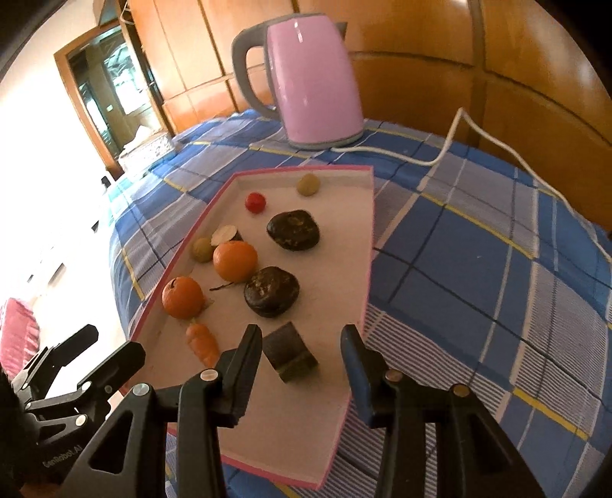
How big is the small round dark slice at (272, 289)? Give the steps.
Physical size ~ 4.1 cm
Endpoints: (253, 311), (288, 272)
Size in pixels = sqrt((288 - 253)**2 + (311 - 272)**2) = 52 px
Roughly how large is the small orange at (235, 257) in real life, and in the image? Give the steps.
Physical size ~ 3.7 cm
Endpoints: (235, 240), (235, 282)
Size in pixels = 282 - 240 = 42 px
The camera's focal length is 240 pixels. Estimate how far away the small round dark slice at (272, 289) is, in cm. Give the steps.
Distance from the camera = focal length * physical size / size in pixels = 240 * 4.1 / 52 = 18.9 cm
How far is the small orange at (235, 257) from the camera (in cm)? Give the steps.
Distance from the camera = focal length * physical size / size in pixels = 240 * 3.7 / 42 = 21.1 cm
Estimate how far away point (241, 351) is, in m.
0.093
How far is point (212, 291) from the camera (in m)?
0.219
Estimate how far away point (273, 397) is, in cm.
15.0
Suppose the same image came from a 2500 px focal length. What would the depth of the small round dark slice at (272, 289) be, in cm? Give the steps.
Distance from the camera = focal length * physical size / size in pixels = 2500 * 4.1 / 52 = 197.1 cm
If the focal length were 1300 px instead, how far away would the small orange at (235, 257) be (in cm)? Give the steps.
Distance from the camera = focal length * physical size / size in pixels = 1300 * 3.7 / 42 = 114.5 cm
